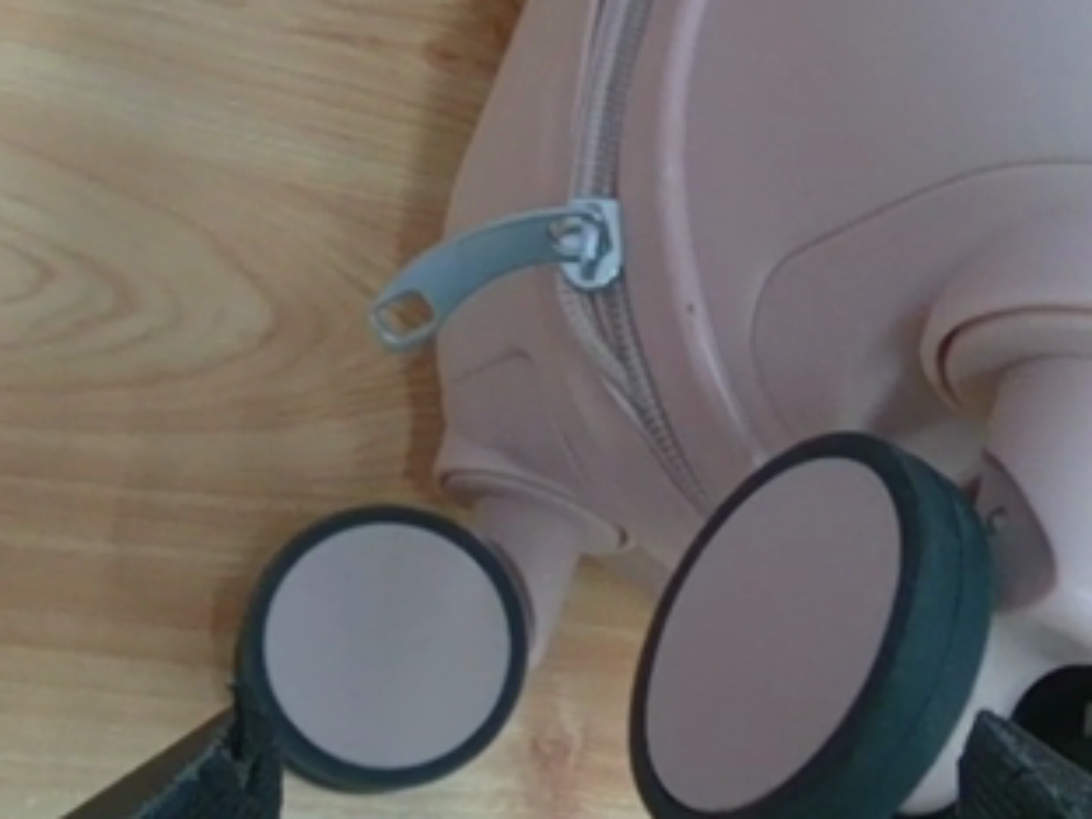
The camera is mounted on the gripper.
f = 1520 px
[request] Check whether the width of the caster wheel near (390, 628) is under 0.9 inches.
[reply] Nope.
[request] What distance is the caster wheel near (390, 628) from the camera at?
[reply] 11.4 inches.
